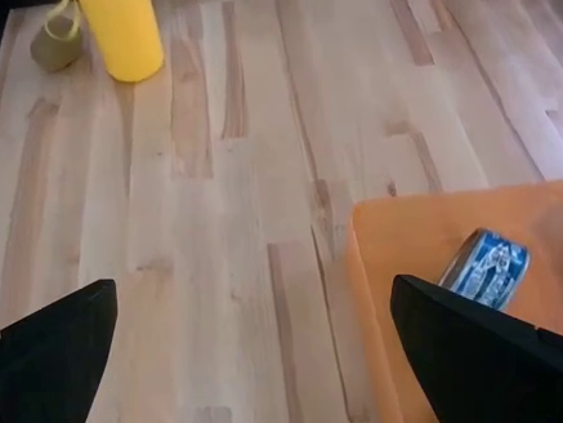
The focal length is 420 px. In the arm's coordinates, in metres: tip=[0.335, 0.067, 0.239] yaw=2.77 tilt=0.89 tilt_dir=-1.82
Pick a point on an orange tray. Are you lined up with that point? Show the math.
Orange tray: at (419, 232)
Going straight down, the gripper lands at: (282, 410)
Gap right in the image ~ 0.128 m
Gap up in the image ~ 0.141 m
Image right, in the arm's axes = (cos(yaw), sin(yaw)) = (cos(2.77), sin(2.77)) = (-0.932, 0.363)
Image up, in the arm's axes = (-sin(yaw), cos(yaw)) = (-0.363, -0.932)
Move = gap right * image right + gap up * image up = 0.128 * (-0.932, 0.363) + 0.141 * (-0.363, -0.932) = (-0.170, -0.085) m
New position = tip + move = (0.335, 0.067) + (-0.170, -0.085) = (0.165, -0.018) m
Distance to move = sqrt((-0.170)**2 + (-0.085)**2) = 0.190 m
Lined up (within 0.02 m)? 0.190 >= 0.02, so no
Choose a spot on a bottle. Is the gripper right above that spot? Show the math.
Bottle: at (124, 32)
Going straight down, the gripper lands at: (282, 410)
Gap right in the image ~ -0.144 m
Gap up in the image ~ 0.362 m
Image right, in the arm's axes = (cos(yaw), sin(yaw)) = (cos(2.77), sin(2.77)) = (-0.932, 0.363)
Image up, in the arm's axes = (-sin(yaw), cos(yaw)) = (-0.363, -0.932)
Move = gap right * image right + gap up * image up = -0.144 * (-0.932, 0.363) + 0.362 * (-0.363, -0.932) = (0.003, -0.390) m
New position = tip + move = (0.335, 0.067) + (0.003, -0.390) = (0.338, -0.323) m
Distance to move = sqrt(0.003**2 + (-0.390)**2) = 0.390 m
Lined up (within 0.02 m)? 0.390 >= 0.02, so no
